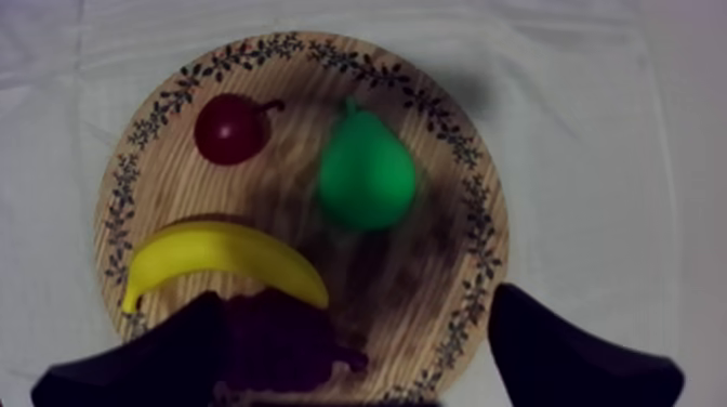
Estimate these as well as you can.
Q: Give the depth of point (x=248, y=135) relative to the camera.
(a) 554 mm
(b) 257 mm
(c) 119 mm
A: (b) 257 mm
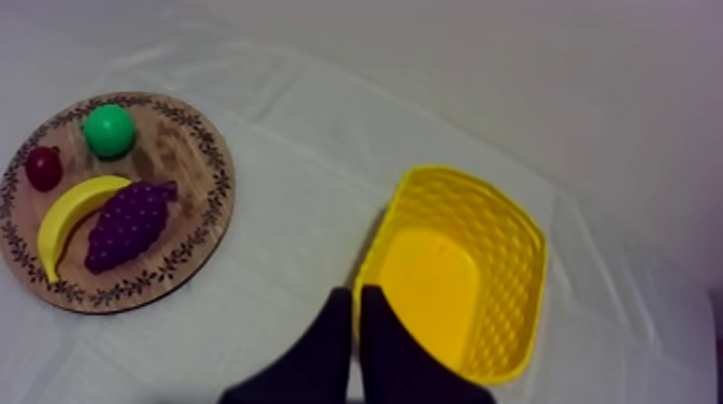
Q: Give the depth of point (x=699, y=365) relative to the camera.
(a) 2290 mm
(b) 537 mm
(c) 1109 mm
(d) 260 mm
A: (b) 537 mm
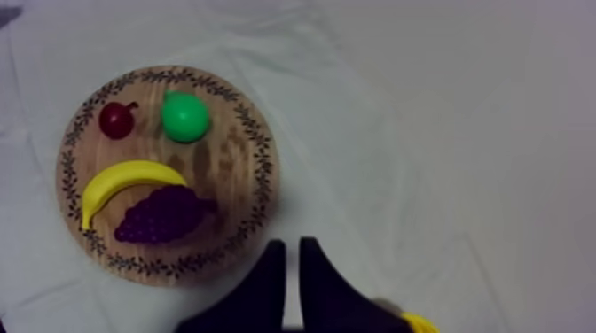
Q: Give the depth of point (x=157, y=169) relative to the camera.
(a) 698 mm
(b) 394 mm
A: (b) 394 mm
